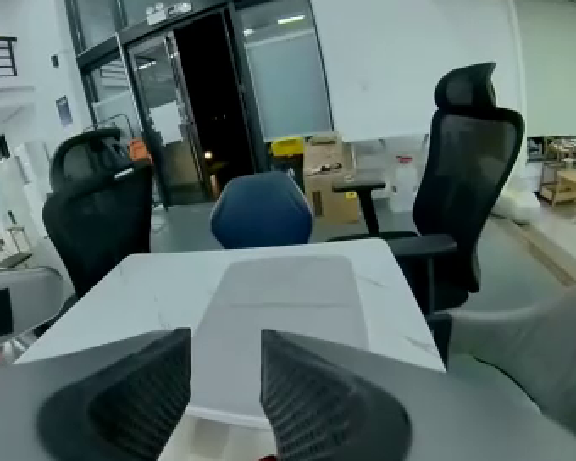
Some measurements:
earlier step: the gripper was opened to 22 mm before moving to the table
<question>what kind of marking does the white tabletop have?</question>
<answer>it has thin grey veins like marble.</answer>
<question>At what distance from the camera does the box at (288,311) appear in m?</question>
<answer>roughly 0.31 m</answer>
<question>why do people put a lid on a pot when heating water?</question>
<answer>it keeps the heat in so the water boils faster.</answer>
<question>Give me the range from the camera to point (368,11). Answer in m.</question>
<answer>roughly 2.15 m</answer>
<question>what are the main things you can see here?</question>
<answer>office chairs, a table, a cardboard box, glass doors</answer>
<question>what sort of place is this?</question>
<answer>an indoor office or workspace</answer>
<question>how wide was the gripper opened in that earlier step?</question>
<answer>it was opened to 22 mm.</answer>
